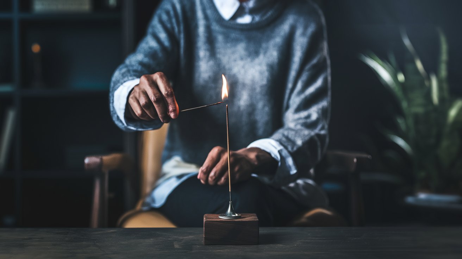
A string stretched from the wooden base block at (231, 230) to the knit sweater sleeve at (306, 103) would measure 0.55 m.
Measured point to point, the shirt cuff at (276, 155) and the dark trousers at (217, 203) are 0.18 m apart.
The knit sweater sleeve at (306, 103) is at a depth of 1.46 m.
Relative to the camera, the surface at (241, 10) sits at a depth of 1.49 m.
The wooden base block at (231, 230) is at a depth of 1.00 m.
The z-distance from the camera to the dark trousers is 1.29 m.
